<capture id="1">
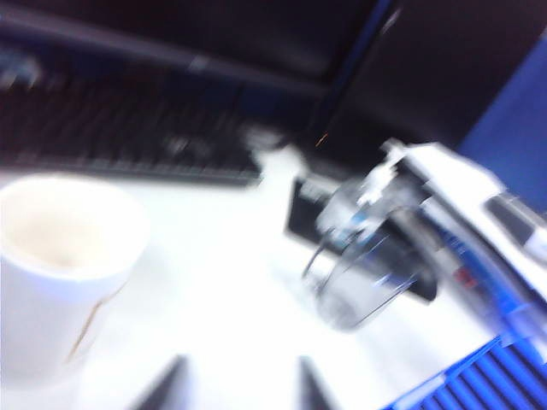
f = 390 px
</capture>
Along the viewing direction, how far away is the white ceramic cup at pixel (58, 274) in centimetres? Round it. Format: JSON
{"estimate_cm": 20}
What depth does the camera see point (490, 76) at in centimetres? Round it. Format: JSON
{"estimate_cm": 79}
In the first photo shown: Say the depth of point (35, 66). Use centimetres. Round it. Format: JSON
{"estimate_cm": 53}
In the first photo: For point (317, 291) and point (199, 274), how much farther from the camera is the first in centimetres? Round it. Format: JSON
{"estimate_cm": 7}
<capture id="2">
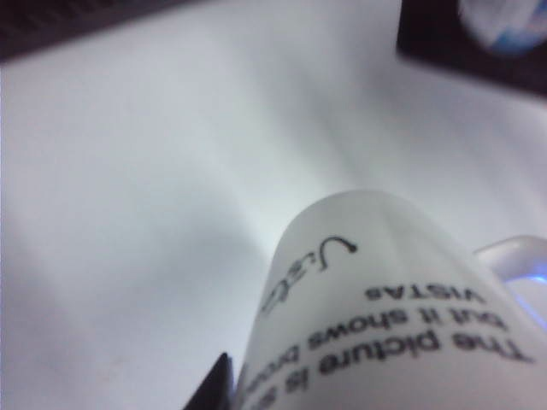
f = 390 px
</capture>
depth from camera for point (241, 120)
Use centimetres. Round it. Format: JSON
{"estimate_cm": 28}
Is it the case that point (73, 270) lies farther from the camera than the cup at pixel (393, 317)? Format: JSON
{"estimate": true}
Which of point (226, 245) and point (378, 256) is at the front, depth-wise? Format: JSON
{"estimate": "point (378, 256)"}
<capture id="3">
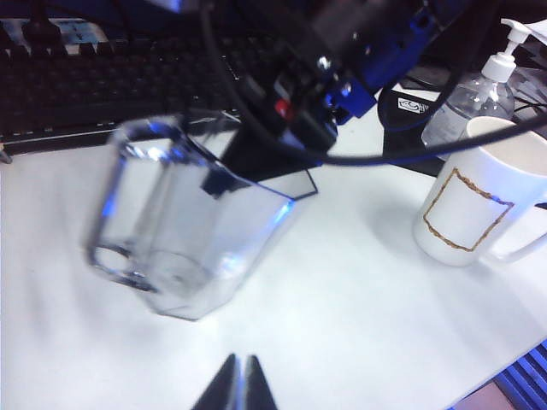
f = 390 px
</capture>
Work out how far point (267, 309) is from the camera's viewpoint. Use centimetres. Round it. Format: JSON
{"estimate_cm": 31}
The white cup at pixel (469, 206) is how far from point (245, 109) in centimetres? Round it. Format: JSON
{"estimate_cm": 23}
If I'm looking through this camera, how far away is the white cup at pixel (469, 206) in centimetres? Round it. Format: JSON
{"estimate_cm": 33}
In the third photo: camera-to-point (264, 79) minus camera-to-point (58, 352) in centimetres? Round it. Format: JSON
{"estimate_cm": -5}
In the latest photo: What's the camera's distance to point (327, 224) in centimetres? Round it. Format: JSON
{"estimate_cm": 38}
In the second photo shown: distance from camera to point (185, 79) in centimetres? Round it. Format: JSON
{"estimate_cm": 28}
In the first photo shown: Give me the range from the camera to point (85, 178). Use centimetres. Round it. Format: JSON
{"estimate_cm": 45}
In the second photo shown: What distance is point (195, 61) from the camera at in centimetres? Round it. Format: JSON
{"estimate_cm": 28}
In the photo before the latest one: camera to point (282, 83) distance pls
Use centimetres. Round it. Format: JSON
{"estimate_cm": 30}
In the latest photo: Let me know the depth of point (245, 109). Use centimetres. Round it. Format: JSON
{"estimate_cm": 19}
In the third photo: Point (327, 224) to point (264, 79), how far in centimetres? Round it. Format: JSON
{"estimate_cm": 21}
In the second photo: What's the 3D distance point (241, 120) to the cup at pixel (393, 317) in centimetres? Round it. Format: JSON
{"estimate_cm": 23}
